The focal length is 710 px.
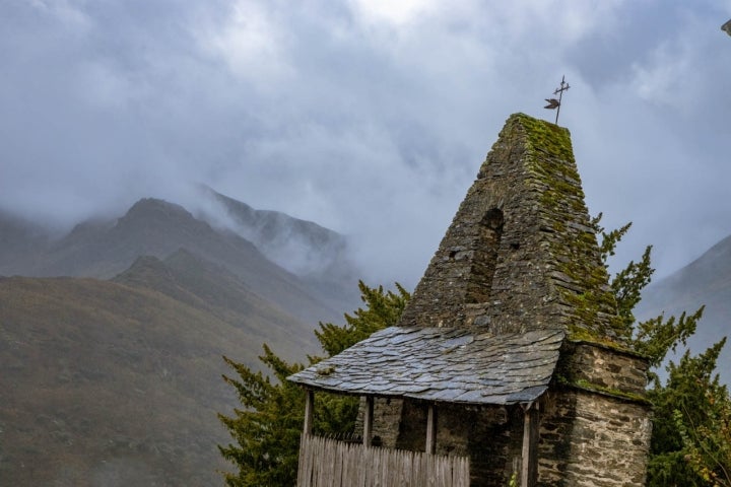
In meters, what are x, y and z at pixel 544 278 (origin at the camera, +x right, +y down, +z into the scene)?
(2.60, 0.51, 10.25)

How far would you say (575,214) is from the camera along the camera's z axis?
11414 millimetres

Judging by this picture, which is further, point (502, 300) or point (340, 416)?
point (340, 416)

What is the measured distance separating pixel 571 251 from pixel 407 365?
9.95 feet

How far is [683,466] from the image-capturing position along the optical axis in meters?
13.9

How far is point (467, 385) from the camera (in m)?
8.98

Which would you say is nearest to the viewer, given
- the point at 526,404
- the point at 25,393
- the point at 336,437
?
the point at 526,404

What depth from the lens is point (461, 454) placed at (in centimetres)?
1066

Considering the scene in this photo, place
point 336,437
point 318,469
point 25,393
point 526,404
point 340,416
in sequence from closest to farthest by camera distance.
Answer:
point 526,404, point 318,469, point 336,437, point 340,416, point 25,393

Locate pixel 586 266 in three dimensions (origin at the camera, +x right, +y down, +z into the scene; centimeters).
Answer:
(333, 34, 1065)

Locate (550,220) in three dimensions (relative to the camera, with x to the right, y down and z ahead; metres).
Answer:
(2.88, -0.35, 10.97)

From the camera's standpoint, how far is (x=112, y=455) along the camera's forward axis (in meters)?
68.5

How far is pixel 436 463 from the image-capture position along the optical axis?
9.08 m

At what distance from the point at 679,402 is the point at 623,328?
5601 mm

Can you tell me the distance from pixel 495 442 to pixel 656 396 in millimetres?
6832

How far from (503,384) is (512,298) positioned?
230 centimetres

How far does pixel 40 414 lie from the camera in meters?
72.4

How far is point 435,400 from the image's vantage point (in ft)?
29.1

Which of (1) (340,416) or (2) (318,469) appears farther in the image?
(1) (340,416)

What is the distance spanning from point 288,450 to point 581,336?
960cm

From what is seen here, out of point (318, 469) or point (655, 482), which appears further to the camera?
point (655, 482)

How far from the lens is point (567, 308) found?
9797 mm

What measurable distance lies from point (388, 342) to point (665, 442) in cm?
724
